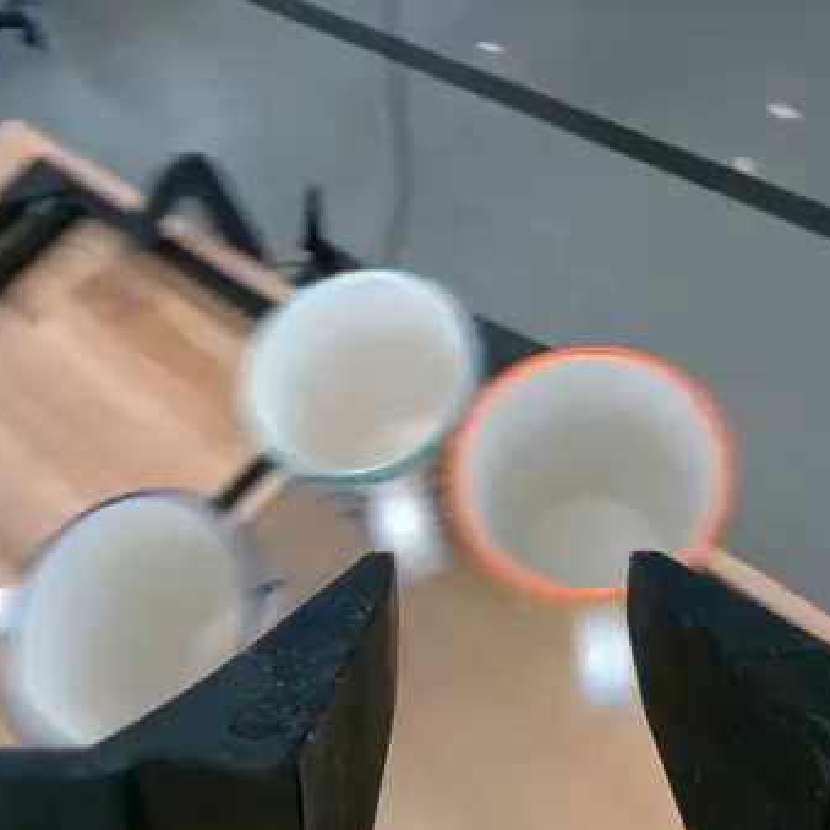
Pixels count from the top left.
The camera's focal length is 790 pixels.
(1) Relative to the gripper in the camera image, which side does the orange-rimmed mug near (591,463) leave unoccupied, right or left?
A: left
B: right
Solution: A
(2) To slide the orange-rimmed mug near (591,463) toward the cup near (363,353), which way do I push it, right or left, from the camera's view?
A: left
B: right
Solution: A
